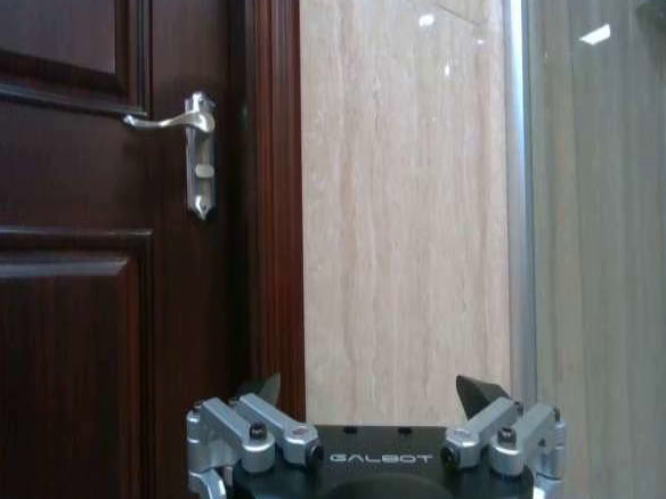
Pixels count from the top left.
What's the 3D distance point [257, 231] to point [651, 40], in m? roughly 1.386 m
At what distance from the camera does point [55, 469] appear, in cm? roughly 47.7 cm
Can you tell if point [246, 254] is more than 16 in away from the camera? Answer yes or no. yes
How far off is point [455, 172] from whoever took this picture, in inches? roughly 27.5 in
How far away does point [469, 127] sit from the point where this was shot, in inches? roughly 28.5 in
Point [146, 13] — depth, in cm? roughly 54.8 cm
